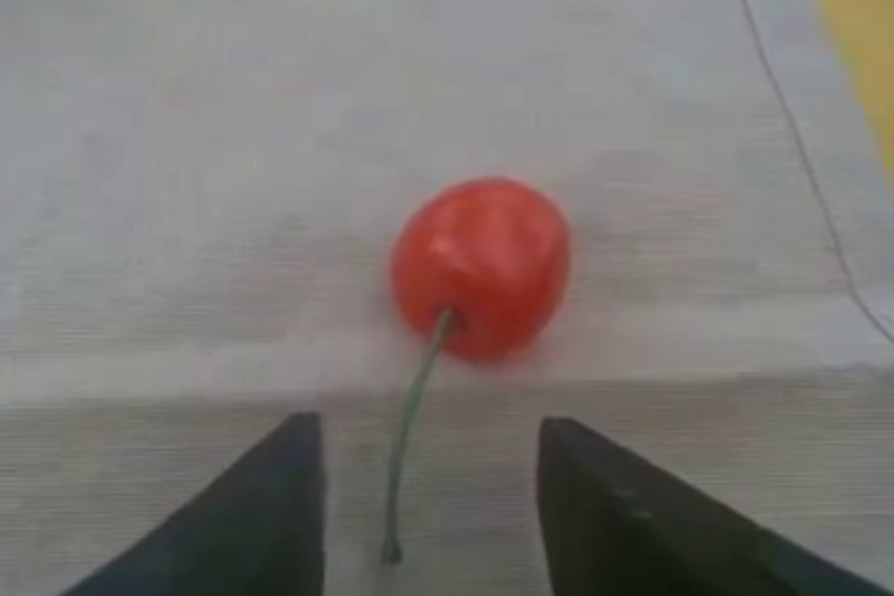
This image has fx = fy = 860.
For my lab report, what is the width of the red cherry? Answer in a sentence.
The span of the red cherry from edge to edge is 1.0 inches.

